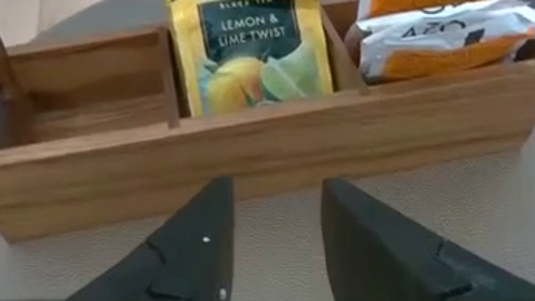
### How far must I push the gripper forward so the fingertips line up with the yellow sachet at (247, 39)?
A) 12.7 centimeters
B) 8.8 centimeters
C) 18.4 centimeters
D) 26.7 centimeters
A

